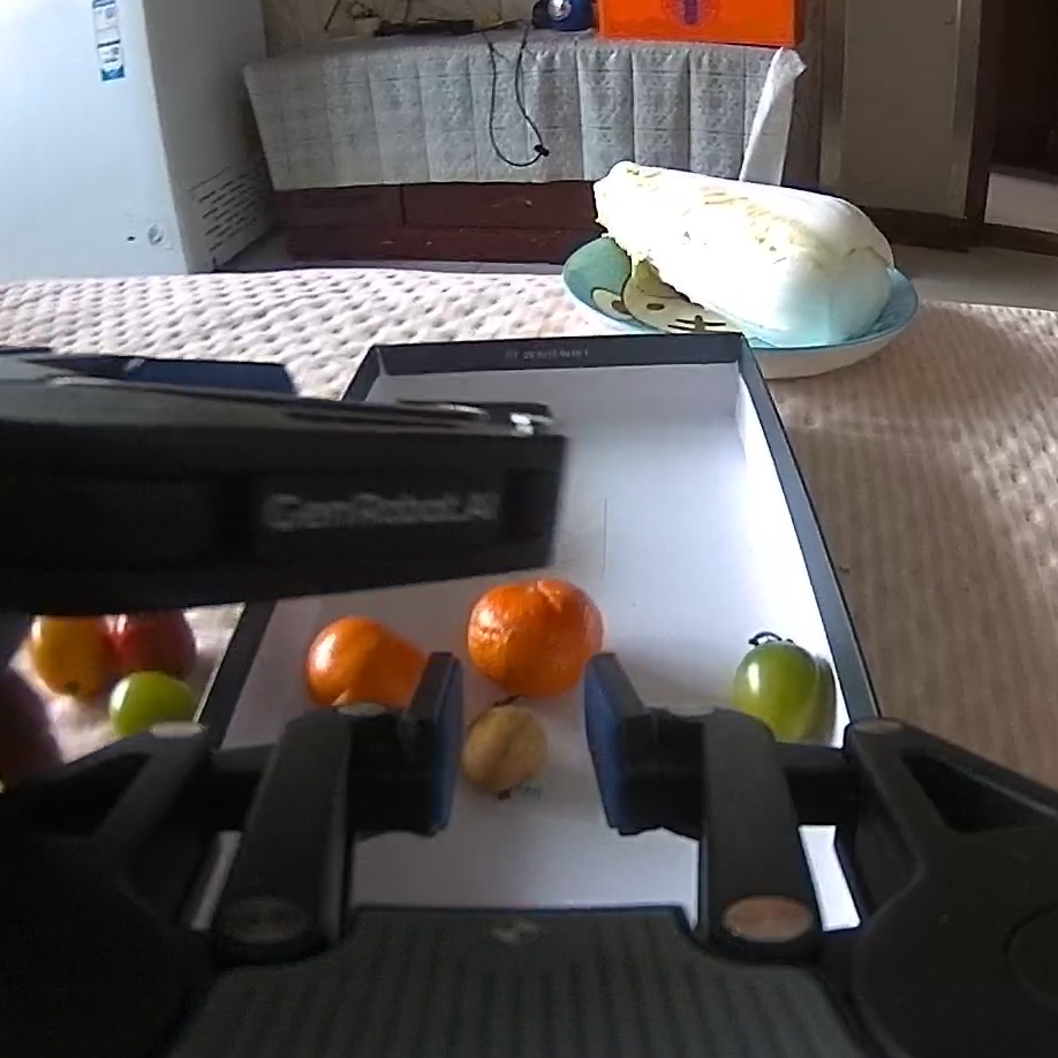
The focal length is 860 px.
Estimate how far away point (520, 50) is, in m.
1.64
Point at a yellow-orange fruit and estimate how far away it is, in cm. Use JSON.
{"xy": [67, 656], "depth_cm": 26.1}
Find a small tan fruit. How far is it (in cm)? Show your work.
Pixel: (501, 748)
Edges: (469, 785), (538, 716)
Size in pixels = sqrt((538 - 469)^2 + (785 - 716)^2) = 98 px
Physical size ≈ 2.7 cm
Distance from the camera = focal length * physical size / size in pixels = 860 * 2.7 / 98 = 23.7 cm
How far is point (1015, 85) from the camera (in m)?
2.67
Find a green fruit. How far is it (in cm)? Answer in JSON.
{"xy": [784, 685], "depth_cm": 23.1}
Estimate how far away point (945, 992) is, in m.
0.04
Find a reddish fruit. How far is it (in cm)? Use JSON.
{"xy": [153, 644], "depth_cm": 26.4}
